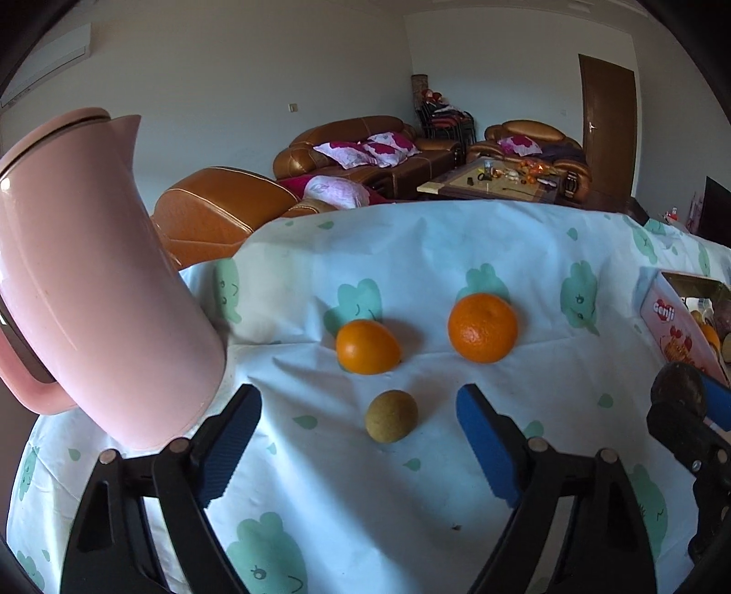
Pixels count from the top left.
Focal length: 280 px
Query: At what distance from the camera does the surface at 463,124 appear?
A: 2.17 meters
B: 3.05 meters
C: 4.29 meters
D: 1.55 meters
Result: B
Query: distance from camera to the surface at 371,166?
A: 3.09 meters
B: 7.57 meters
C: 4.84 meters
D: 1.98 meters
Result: D
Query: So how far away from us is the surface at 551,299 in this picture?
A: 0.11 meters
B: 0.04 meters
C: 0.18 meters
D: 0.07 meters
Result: C
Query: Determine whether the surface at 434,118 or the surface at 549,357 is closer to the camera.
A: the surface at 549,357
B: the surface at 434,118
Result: A
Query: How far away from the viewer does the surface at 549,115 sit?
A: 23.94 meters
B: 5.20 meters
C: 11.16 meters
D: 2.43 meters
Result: D
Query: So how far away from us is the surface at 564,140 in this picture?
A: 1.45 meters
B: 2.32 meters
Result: B
